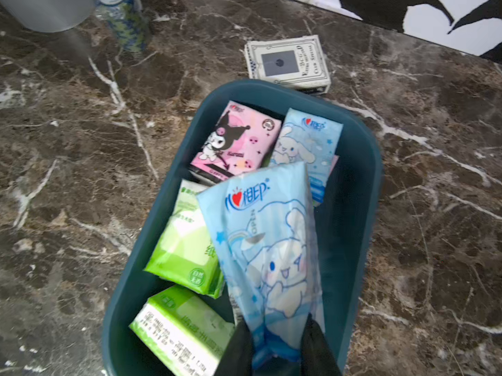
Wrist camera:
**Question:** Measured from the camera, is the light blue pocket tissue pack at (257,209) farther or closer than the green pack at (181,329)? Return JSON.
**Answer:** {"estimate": "closer"}

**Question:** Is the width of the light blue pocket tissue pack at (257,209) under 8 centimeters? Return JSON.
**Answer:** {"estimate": true}

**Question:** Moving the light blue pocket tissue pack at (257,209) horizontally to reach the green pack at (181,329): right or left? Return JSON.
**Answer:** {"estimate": "left"}

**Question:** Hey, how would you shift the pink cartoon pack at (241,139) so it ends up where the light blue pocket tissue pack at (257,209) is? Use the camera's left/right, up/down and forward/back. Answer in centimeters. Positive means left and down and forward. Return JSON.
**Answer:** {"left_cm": -2, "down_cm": 5, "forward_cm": -10}

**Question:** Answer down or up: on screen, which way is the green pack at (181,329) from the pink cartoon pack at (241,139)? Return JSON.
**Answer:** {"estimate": "down"}

